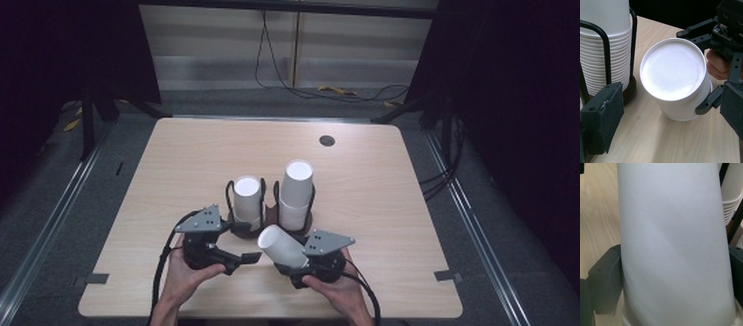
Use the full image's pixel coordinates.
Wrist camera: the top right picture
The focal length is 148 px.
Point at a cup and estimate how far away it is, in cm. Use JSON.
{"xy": [674, 77], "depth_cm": 12.0}
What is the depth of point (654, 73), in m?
0.125
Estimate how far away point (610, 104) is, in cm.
7.8
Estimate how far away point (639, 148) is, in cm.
18.6
